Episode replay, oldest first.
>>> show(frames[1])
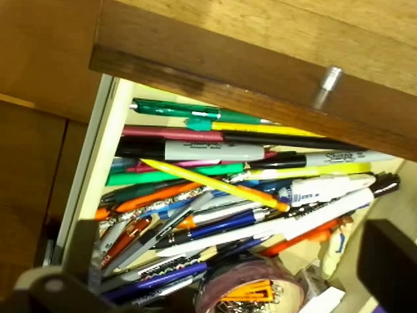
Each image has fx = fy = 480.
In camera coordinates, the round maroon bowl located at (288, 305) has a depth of 20 inches.
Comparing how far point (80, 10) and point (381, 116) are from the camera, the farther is point (80, 10).
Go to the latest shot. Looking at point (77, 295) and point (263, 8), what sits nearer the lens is point (77, 295).
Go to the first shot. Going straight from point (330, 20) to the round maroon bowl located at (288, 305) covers 44 inches.
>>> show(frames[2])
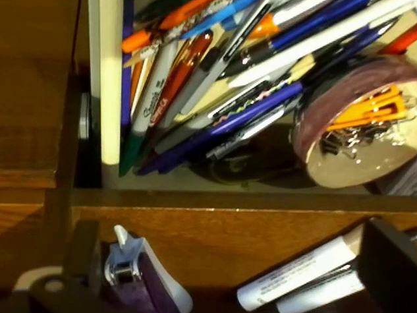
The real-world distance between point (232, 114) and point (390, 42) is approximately 5 inches.
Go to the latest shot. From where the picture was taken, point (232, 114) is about 15 inches away.
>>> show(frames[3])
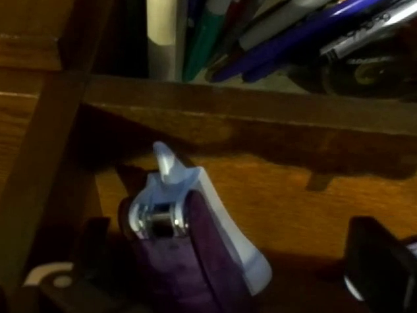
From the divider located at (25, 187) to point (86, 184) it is 2 inches.
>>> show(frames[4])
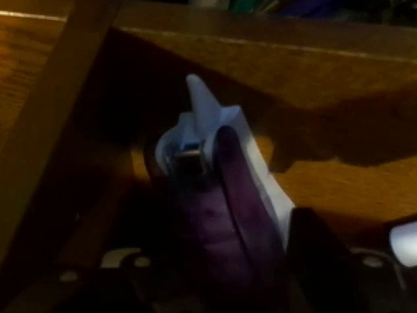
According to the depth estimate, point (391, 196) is 8 inches from the camera.
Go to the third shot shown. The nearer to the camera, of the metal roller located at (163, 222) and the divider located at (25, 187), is the divider.
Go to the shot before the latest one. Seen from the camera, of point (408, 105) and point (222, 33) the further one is point (222, 33).
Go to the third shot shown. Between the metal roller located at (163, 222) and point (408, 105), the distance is 4 inches.
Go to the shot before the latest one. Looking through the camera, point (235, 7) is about 10 inches away.
